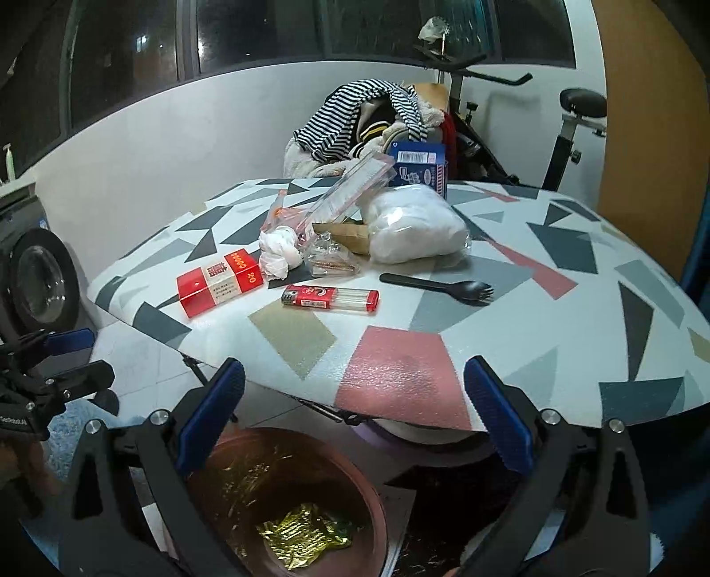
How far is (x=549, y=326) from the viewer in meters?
0.177

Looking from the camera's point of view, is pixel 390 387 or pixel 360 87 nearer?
pixel 390 387

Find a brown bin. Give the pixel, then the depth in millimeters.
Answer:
(355, 484), 230 millimeters

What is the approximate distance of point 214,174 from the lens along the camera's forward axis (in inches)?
40.91

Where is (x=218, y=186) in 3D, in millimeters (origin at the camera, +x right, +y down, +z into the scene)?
(-624, -444, 1073)

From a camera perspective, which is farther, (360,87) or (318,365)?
(360,87)

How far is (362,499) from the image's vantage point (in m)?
0.219

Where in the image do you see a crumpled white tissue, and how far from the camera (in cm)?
[277,253], 25.7 cm

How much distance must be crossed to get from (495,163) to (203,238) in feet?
3.632

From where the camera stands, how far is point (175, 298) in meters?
0.264

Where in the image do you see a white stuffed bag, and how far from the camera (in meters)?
[416,226], 0.243 meters

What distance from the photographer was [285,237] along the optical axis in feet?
0.871

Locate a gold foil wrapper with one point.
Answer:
(306, 537)

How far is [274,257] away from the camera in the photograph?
25.8cm

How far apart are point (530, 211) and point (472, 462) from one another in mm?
440

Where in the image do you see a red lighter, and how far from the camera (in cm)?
(330,298), 22.4 cm

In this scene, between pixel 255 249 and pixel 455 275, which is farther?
pixel 255 249

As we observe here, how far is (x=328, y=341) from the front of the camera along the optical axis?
0.197 metres

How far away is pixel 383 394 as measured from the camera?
15.9cm

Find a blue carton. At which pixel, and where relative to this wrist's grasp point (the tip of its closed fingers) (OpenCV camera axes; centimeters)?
(419, 164), offset (8.3, -19.4, 20.1)

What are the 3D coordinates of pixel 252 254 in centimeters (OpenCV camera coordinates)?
(-13.3, -3.8, 33.3)

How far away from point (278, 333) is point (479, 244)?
24.4cm

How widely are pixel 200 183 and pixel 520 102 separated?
156.3 cm
